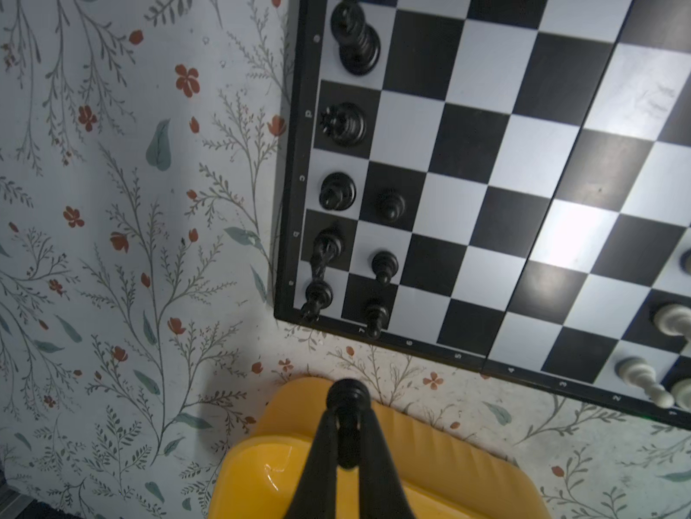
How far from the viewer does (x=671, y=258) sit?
0.147m

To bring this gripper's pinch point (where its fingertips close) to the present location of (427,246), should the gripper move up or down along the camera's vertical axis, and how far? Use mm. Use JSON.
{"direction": "up", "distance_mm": 58}

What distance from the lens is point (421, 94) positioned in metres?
0.143

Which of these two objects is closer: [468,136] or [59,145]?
[468,136]

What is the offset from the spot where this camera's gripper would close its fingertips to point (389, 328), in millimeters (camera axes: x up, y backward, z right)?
(9, -95, 29)

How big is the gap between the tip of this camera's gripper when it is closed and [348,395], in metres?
0.009

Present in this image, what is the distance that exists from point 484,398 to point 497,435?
34 millimetres

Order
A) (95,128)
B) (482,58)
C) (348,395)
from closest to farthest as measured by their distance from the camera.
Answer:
1. (348,395)
2. (482,58)
3. (95,128)

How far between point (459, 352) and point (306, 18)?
0.637 feet

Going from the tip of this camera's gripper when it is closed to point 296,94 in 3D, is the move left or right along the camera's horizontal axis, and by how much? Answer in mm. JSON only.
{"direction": "left", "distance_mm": 25}

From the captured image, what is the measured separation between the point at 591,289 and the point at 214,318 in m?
0.252

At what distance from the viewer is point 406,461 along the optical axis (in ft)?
0.598

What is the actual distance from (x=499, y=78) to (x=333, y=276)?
0.423 ft

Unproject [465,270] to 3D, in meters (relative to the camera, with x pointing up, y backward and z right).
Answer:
(-0.006, -0.168, 0.069)

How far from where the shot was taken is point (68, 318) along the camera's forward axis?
0.261 metres

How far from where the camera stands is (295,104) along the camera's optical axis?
6.12 inches

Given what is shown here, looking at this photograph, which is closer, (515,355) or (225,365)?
(515,355)

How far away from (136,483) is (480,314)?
1.334ft

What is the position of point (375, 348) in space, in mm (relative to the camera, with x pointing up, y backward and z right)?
(-62, -216, 22)

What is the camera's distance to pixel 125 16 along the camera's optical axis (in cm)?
17.1

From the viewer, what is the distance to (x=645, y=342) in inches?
6.41

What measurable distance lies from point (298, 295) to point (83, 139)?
0.181 metres

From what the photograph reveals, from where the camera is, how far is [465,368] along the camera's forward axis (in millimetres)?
190

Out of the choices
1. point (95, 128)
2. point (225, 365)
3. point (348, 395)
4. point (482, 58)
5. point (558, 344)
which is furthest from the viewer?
point (225, 365)

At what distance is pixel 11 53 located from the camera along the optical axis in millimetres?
190

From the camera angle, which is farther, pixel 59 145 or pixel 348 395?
pixel 59 145

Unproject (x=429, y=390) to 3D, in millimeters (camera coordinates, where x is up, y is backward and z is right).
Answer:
(-92, -219, 63)
